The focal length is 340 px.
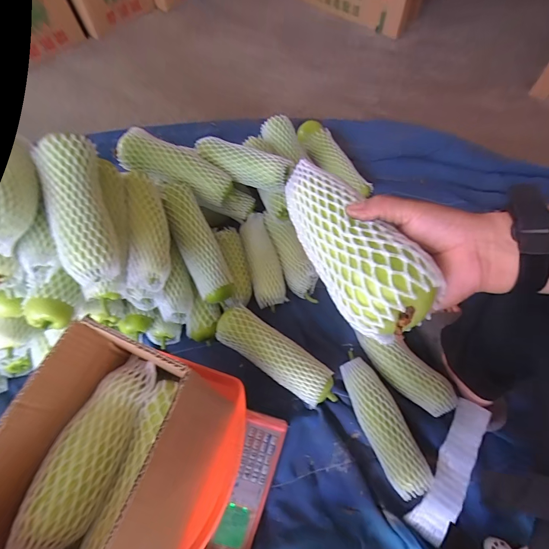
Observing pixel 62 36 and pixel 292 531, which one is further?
pixel 62 36

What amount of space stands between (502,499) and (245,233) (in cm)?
64.0

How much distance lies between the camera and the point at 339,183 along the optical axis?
349mm

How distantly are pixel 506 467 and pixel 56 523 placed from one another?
67.9cm

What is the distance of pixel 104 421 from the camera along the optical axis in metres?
0.391

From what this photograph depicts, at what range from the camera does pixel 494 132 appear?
83.6 cm

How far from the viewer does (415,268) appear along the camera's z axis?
0.247m

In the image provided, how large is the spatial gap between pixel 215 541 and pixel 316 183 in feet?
1.813

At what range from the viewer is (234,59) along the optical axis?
3.586 ft

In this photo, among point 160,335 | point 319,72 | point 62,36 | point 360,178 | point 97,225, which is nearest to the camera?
point 97,225

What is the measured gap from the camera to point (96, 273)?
1.633 feet

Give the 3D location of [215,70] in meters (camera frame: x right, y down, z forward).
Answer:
(-0.186, -0.640, 1.057)

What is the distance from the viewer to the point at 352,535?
21.95 inches

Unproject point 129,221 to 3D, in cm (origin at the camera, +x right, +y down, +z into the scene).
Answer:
(-26.0, -9.6, 60.6)

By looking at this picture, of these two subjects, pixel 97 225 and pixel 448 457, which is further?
pixel 448 457

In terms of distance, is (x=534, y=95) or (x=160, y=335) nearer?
(x=160, y=335)

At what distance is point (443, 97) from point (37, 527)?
113.4cm

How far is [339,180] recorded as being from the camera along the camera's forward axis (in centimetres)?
36.0

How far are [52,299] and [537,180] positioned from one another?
3.286ft

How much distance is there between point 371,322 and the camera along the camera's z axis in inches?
10.14

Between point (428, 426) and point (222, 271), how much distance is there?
470mm

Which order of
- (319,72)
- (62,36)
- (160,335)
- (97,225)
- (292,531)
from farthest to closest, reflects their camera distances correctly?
(62,36) → (319,72) → (160,335) → (292,531) → (97,225)

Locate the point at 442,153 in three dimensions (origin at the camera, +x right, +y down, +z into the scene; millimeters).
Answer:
(390, -280, 783)
